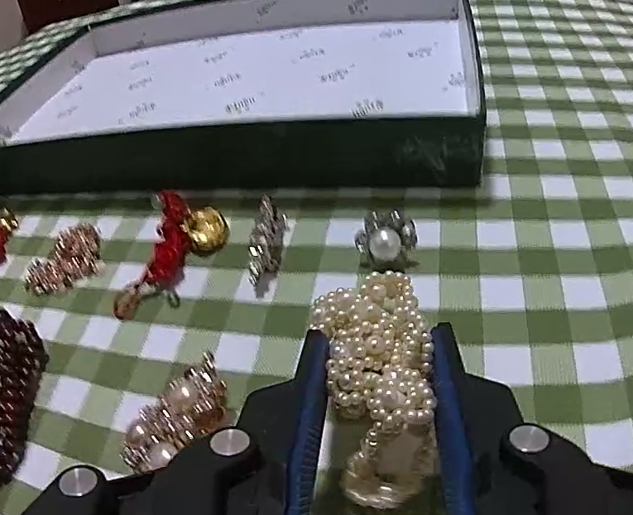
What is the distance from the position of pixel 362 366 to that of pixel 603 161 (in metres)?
0.157

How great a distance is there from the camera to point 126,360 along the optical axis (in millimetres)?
169

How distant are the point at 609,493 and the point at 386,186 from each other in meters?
0.164

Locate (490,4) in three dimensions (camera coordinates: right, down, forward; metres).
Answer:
(0.138, -0.205, 0.359)

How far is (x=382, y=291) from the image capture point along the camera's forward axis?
140 mm

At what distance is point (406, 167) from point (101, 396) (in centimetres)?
14.5

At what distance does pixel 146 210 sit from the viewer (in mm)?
229

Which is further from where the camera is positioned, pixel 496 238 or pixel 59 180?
pixel 59 180

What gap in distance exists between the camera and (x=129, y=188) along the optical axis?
0.242m

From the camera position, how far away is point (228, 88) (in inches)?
12.06

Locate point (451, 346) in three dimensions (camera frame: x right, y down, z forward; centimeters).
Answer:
(3.0, 2.0, 11.0)

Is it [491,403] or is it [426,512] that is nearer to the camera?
[491,403]

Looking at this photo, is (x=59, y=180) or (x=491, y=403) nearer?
(x=491, y=403)

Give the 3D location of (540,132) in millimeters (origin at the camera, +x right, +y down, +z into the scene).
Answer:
(108, -60, 223)

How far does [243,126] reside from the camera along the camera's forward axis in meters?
0.199

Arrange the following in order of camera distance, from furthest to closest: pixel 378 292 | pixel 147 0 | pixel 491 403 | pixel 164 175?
pixel 147 0
pixel 164 175
pixel 378 292
pixel 491 403

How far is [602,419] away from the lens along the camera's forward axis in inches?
4.80

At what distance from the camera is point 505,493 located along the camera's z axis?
2.71 inches

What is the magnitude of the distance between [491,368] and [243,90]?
0.228 m

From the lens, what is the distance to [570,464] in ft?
0.225

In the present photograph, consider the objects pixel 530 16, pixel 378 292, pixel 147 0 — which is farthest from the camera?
pixel 147 0

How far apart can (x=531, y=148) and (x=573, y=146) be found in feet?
0.068

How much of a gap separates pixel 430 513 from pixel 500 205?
0.406 feet
